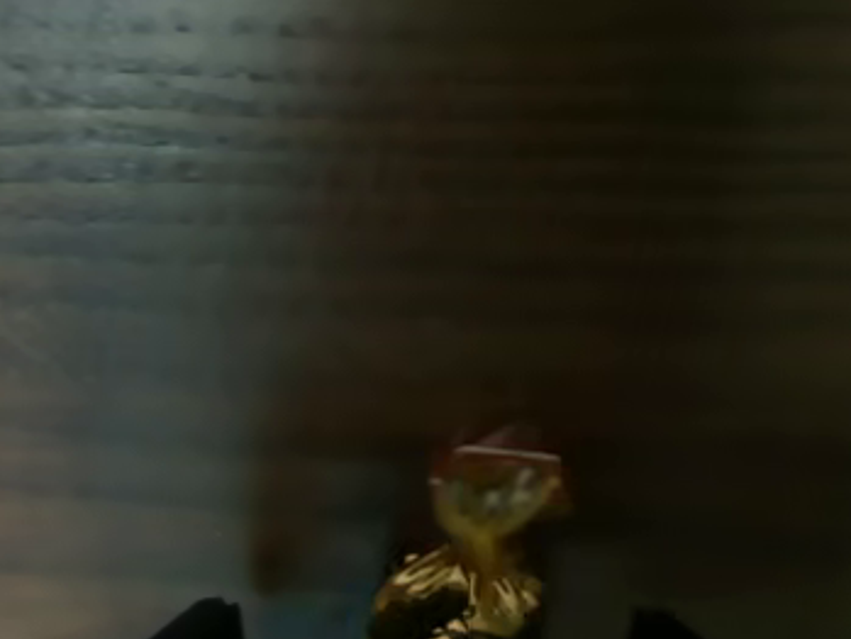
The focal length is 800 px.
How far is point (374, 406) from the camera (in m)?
0.093
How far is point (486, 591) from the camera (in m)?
0.088
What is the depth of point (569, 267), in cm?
8.7
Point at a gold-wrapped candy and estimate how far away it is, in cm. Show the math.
Pixel: (457, 606)
Edges: (378, 591), (539, 622)
Size in the image = sqrt((539 - 378)^2 + (622 - 591)^2) = 164 px
Real size: about 1.8 cm
Distance from the camera = focal length * real size / size in the image = 800 * 1.8 / 164 = 8.8 cm
